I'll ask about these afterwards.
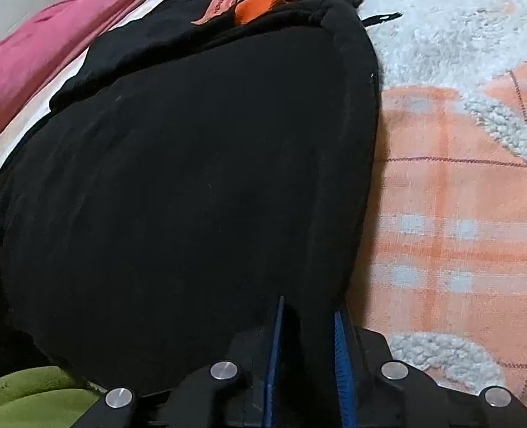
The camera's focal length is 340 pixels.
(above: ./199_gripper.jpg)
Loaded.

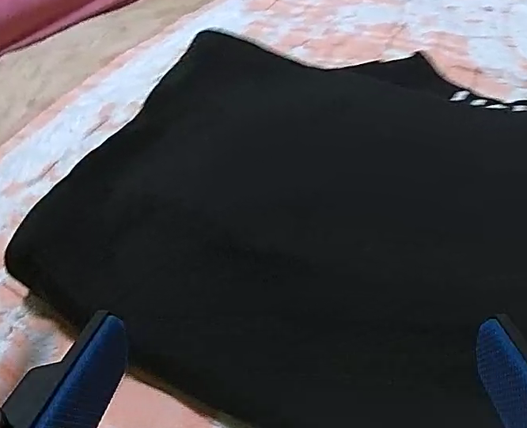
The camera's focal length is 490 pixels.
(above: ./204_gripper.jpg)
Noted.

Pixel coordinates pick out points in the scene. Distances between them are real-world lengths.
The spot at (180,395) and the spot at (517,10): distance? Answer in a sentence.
The real-world distance between the spot at (180,395) and the spot at (517,10) is approximately 0.462 metres.
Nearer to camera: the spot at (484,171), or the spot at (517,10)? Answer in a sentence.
The nearer to the camera, of the spot at (484,171) and the spot at (517,10), is the spot at (484,171).
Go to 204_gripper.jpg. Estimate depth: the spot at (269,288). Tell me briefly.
The depth of the spot at (269,288) is 0.203 metres.
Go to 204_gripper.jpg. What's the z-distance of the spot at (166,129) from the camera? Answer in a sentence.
The estimated depth of the spot at (166,129) from the camera is 0.295 metres.
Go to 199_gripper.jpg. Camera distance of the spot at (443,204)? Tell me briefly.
The depth of the spot at (443,204) is 0.112 metres.
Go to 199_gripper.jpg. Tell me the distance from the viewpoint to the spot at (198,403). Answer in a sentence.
The image puts the spot at (198,403) at a depth of 0.063 metres.
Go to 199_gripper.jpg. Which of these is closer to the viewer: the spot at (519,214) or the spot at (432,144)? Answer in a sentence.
For the spot at (519,214) versus the spot at (432,144), closer to the camera is the spot at (519,214).
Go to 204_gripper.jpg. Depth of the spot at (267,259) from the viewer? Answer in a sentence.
Relative to the camera, the spot at (267,259) sits at a depth of 0.205 metres.
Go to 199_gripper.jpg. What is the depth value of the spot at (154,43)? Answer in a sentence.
The spot at (154,43) lies at roughly 0.270 metres from the camera.
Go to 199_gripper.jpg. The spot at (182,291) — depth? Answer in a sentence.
The image puts the spot at (182,291) at a depth of 0.139 metres.
